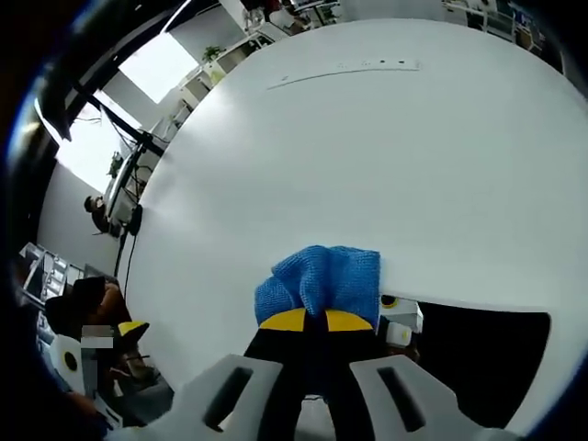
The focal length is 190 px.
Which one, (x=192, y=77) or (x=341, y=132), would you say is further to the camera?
(x=192, y=77)

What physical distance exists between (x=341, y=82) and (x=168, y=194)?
404 mm

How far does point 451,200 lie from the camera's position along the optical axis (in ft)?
0.407

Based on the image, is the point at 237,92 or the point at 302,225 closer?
the point at 302,225

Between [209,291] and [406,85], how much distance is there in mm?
366

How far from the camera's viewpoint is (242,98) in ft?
1.235

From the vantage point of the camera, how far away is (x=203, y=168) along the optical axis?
0.987 feet

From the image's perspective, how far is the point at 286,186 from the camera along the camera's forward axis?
0.199m

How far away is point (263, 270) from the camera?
0.562 ft

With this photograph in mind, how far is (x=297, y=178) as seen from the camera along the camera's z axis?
19.7cm

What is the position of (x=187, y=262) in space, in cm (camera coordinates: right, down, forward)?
(-16.0, 5.4, 22.5)

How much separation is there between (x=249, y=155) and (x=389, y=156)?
0.602 ft

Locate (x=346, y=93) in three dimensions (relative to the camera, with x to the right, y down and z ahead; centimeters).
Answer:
(5.9, -18.6, 22.7)

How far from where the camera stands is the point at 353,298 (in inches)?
4.22

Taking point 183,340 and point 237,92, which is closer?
point 183,340

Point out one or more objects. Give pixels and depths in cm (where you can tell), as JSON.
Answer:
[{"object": "white round table", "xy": [367, 156], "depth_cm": 17.3}, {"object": "thin grey strip", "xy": [344, 71], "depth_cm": 25.8}, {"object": "large window", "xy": [152, 69]}, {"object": "white-framed mirror", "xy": [478, 354]}, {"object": "small green plant", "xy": [214, 54]}]

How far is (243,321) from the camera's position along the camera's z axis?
0.159 m

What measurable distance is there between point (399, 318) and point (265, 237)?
0.449 ft
